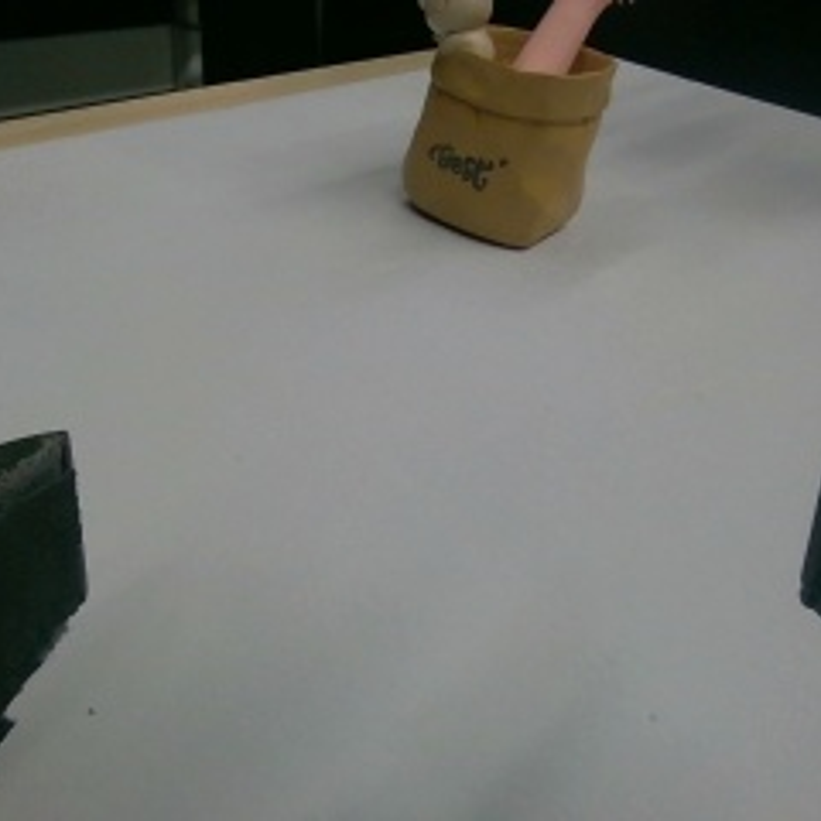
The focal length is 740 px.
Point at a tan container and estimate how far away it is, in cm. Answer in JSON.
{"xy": [494, 165], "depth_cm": 31.7}
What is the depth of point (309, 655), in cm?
16.4
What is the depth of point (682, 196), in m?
0.426
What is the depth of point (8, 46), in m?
1.598
